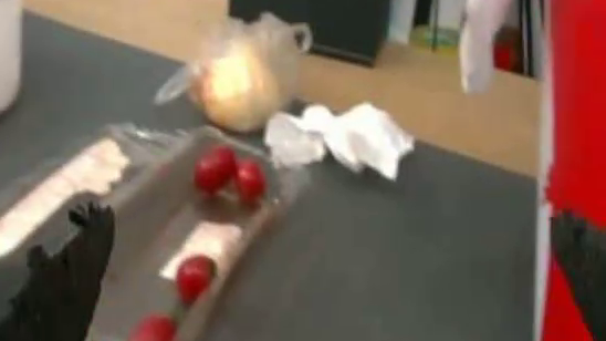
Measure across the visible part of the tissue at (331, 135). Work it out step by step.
Actual size ≈ 13.5 cm
Opposite edges: (266, 127), (412, 146)
Apparent size = √((412 - 266)² + (146 - 127)²) = 147 px
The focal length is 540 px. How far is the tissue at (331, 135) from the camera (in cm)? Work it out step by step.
Distance = focal length × actual size / apparent size = 540 × 13.5 / 147 = 49.6 cm
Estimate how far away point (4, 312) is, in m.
0.082
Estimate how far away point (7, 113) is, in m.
0.486
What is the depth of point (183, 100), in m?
0.545
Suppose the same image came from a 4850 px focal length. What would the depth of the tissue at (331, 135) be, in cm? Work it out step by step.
Distance = focal length × actual size / apparent size = 4850 × 13.5 / 147 = 445.4 cm
